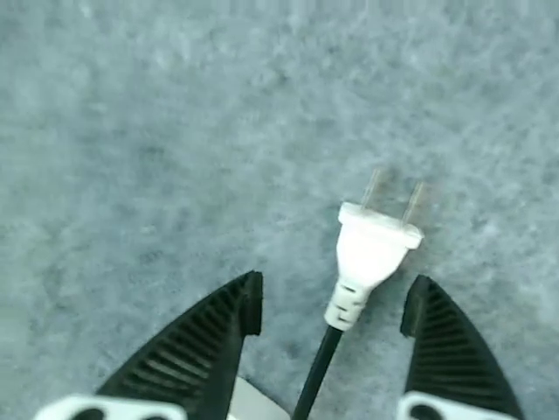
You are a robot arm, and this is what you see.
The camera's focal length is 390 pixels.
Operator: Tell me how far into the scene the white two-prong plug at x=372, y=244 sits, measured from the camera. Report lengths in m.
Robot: 0.112
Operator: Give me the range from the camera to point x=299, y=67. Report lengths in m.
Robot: 0.112
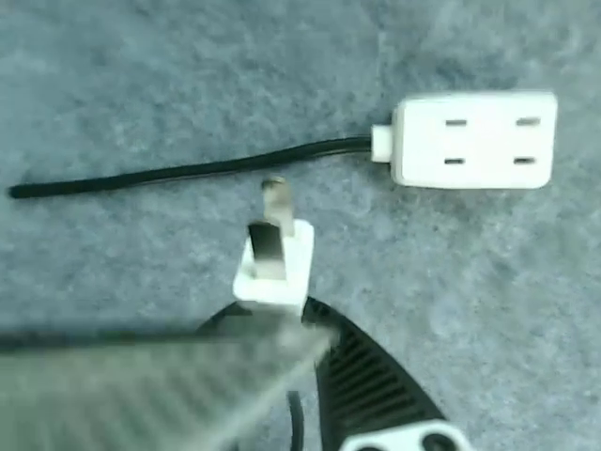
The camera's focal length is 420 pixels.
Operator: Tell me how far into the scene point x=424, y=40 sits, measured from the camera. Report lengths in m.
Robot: 0.145
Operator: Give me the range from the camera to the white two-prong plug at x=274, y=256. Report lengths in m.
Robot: 0.086
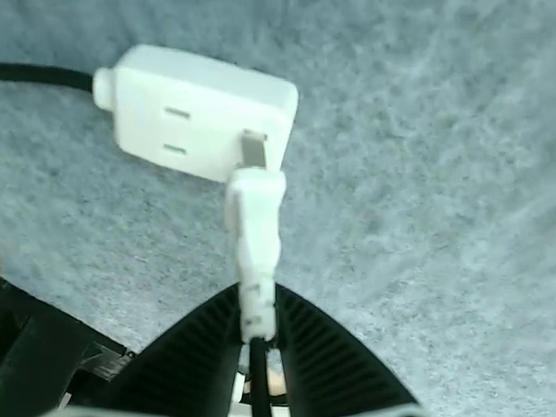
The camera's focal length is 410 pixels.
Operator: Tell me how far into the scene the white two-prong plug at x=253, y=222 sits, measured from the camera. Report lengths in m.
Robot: 0.109
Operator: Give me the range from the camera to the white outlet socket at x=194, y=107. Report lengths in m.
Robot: 0.112
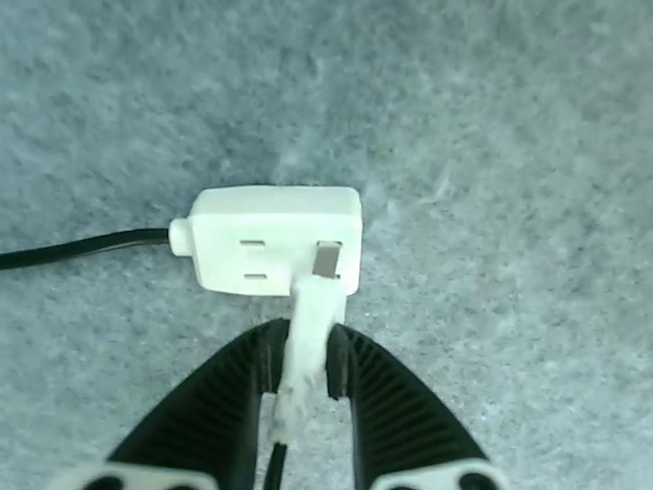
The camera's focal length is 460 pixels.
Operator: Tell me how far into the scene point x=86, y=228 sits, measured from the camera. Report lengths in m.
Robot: 0.146
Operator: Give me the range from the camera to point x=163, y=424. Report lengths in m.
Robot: 0.087
